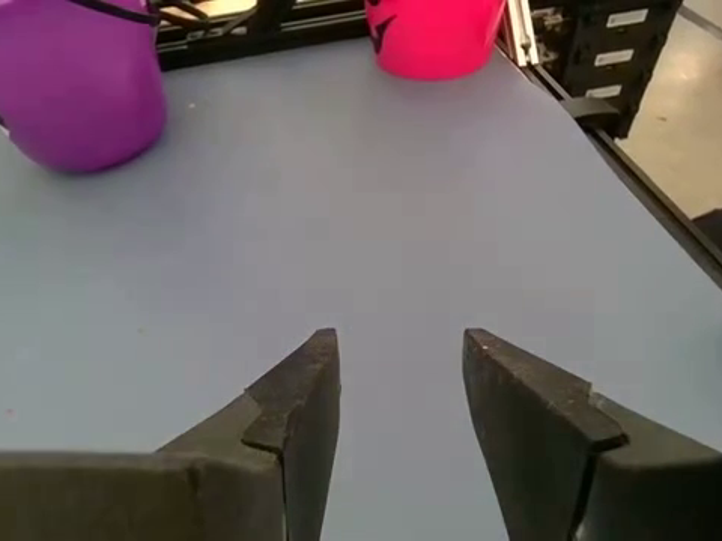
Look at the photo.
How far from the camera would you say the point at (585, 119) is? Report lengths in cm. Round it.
It's about 37cm away.

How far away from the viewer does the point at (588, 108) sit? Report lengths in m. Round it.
0.37m.

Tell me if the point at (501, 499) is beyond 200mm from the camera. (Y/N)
N.

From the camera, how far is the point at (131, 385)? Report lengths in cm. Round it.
25cm or so.

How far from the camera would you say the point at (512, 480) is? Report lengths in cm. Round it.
The depth is 8cm.

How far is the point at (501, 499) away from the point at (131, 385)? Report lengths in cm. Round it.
Around 22cm.

